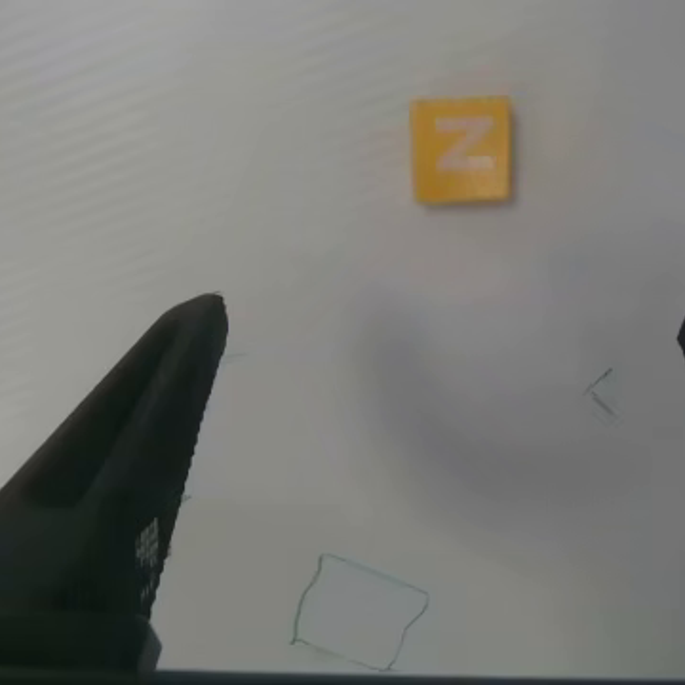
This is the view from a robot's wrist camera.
Question: Estimate the distance from the camera to the square at (461, 126). Report lengths in centimeters.
Answer: ~18.3 centimeters.

Question: the square at (461, 126) how wide
Report lengths in centimeters.
Answer: ~2.9 centimeters.

